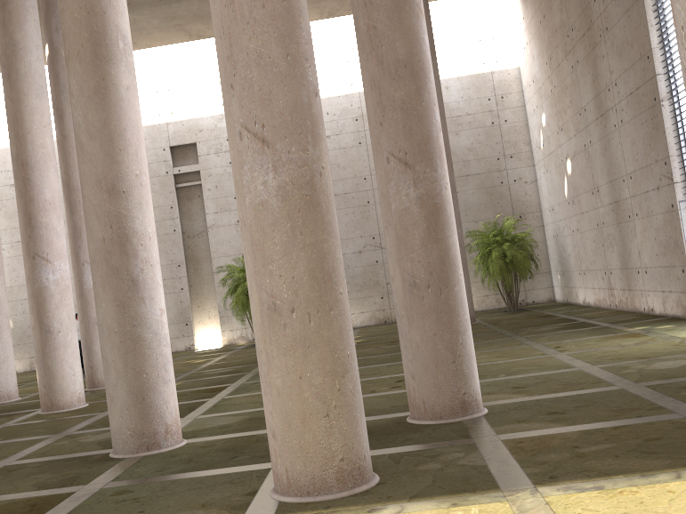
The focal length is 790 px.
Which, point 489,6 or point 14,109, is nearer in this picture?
point 14,109

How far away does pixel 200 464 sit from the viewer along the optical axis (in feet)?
25.7

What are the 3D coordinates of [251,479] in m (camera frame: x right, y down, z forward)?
(-0.80, 1.95, 6.90)

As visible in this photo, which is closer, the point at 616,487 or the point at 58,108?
the point at 616,487

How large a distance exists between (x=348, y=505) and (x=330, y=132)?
75.5 ft

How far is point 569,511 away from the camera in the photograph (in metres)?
4.94

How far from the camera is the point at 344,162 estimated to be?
2780 cm

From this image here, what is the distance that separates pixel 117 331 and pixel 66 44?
339cm

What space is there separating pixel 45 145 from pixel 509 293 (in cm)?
1580

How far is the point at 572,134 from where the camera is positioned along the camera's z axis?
22.0 metres

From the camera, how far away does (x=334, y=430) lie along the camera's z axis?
601 cm

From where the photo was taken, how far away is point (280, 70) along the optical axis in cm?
610

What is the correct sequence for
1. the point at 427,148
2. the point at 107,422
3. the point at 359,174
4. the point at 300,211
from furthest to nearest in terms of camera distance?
the point at 359,174 > the point at 107,422 > the point at 427,148 > the point at 300,211

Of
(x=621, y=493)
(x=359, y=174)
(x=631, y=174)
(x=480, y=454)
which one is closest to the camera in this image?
(x=621, y=493)

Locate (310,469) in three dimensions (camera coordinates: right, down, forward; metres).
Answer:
(-0.25, 1.60, 5.98)

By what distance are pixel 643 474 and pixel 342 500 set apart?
2.13 metres

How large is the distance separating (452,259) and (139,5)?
1764cm

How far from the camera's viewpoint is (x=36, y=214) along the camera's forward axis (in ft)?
47.0

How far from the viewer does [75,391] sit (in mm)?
14364

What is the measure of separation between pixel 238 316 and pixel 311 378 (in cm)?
1970

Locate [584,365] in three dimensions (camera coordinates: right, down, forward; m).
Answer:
(3.35, 1.52, 11.13)

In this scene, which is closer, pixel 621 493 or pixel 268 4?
pixel 621 493

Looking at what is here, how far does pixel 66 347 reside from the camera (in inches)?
564
